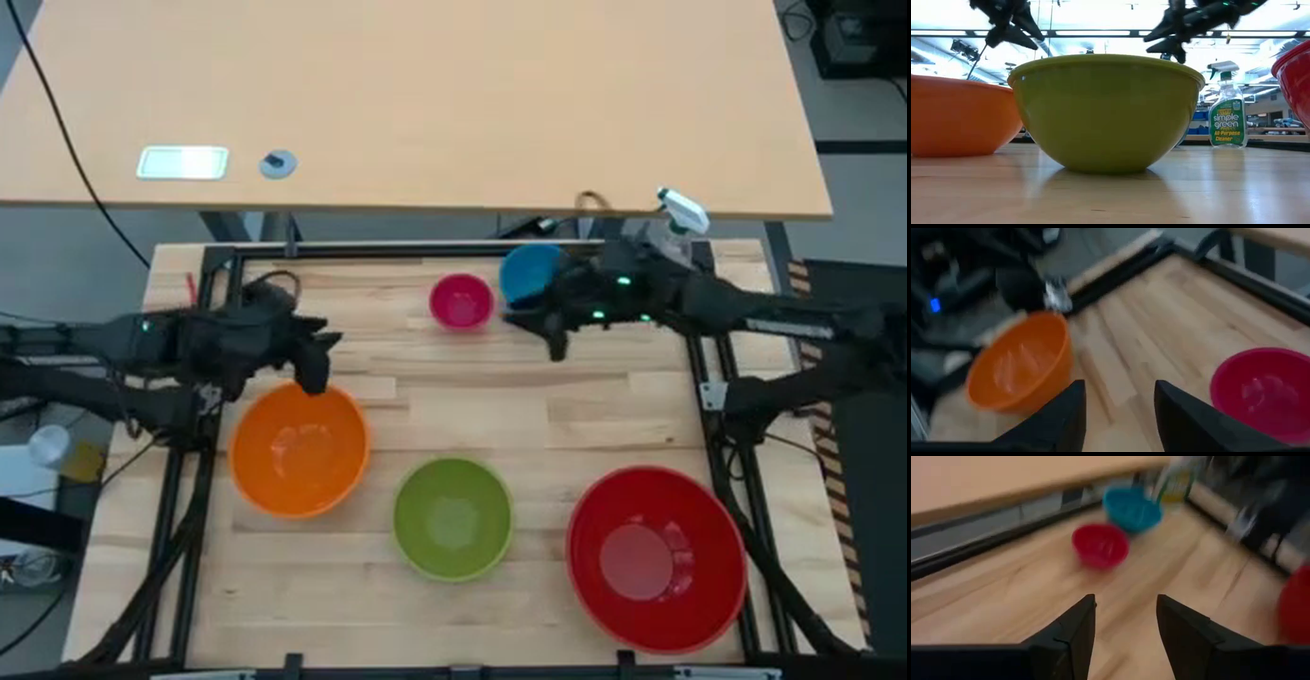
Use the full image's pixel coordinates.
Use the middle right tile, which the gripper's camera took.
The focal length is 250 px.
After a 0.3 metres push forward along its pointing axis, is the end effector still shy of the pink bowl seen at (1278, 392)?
No
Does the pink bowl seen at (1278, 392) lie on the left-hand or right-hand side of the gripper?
Right
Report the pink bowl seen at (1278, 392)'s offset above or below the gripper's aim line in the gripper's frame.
0.102 metres down
